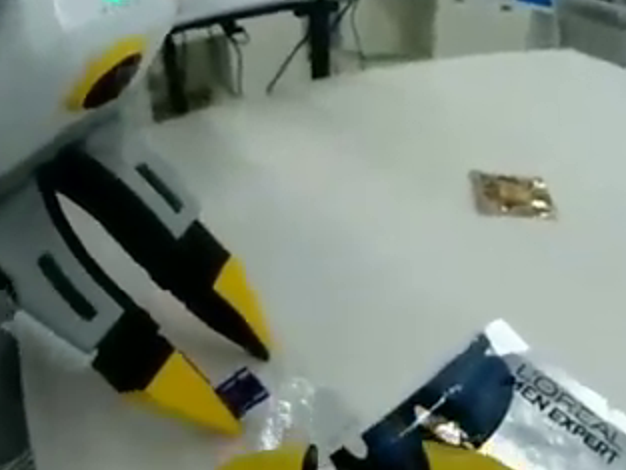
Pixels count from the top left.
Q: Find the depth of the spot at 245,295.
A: About 18.5 cm.
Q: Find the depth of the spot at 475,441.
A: About 15.0 cm.
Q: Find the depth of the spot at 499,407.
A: About 16.1 cm.
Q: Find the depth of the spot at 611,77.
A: About 67.2 cm.
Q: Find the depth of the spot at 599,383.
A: About 16.4 cm.
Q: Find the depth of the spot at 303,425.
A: About 16.9 cm.
